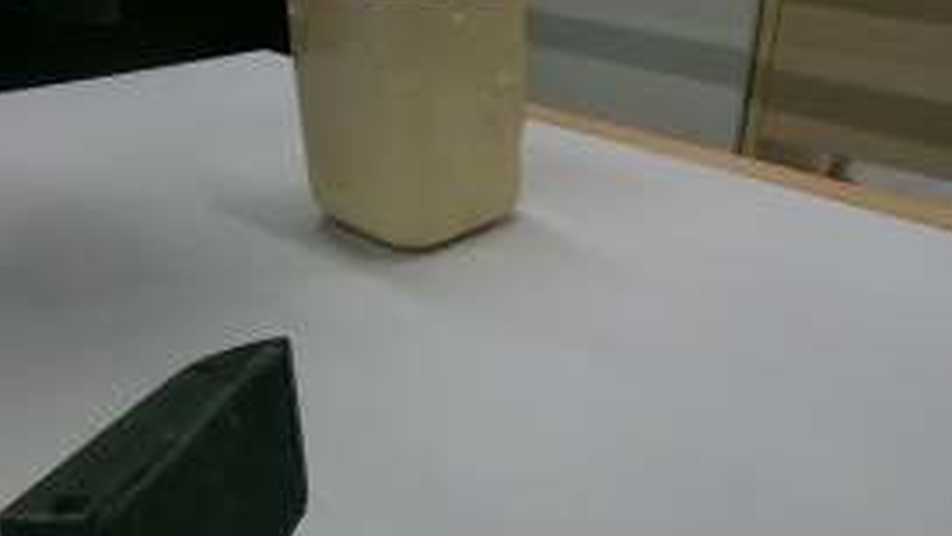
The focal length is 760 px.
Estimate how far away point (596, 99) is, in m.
1.669
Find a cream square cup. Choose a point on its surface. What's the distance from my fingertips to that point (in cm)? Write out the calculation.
Where the fingertips would meet: pixel (632, 366), depth ≈ 11.2 cm
Cream square cup: pixel (407, 47), depth ≈ 28.9 cm
Ahead = object depth - fingertip depth = 28.9 - 11.2 = 17.7 cm
Right of the fingertips ≈ -7.1 cm
Down from the fingertips ≈ -11.1 cm
Straight-line distance = sqrt(ahead^2 + right^2 + down^2) = sqrt(17.7^2 + (-7.1)^2 + (-11.1)^2) = 22.1 cm
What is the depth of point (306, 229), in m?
0.356
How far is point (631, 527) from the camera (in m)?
0.203
